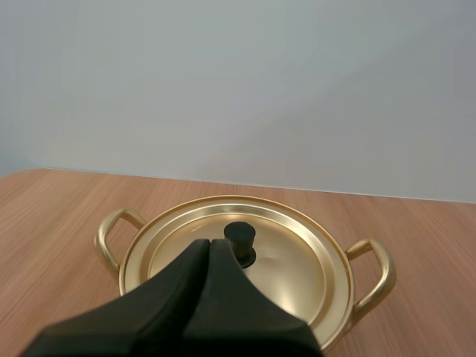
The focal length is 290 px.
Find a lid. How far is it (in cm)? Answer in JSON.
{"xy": [297, 260], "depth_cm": 22.9}
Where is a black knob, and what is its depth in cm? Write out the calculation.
Pixel: (239, 236)
Endpoints: (234, 222), (255, 261)
Size in the image = √((255 − 234)² + (261 − 222)²) = 44 px
Actual size ≈ 3.4 cm
Depth = focal length × actual size / size in the image = 290 × 3.4 / 44 = 22.4 cm
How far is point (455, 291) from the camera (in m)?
0.30
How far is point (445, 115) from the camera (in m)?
0.38
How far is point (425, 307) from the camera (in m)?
0.28
